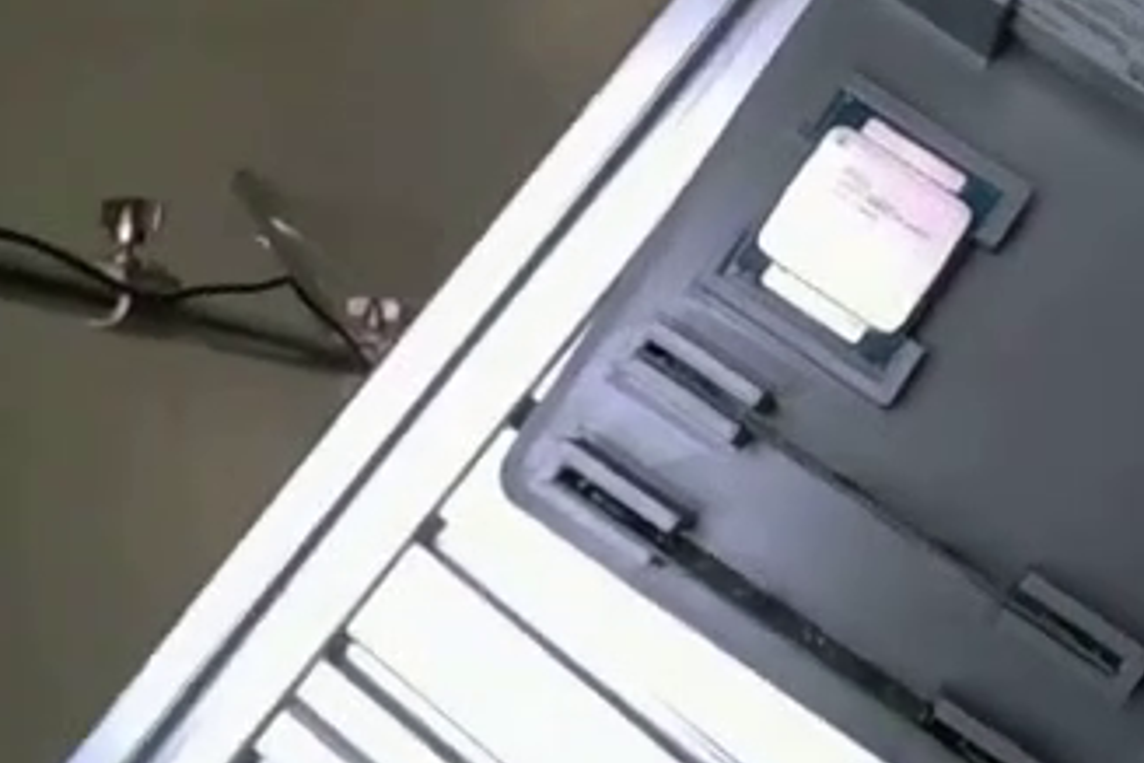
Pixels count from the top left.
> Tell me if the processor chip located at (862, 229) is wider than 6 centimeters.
no
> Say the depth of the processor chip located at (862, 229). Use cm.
33.0
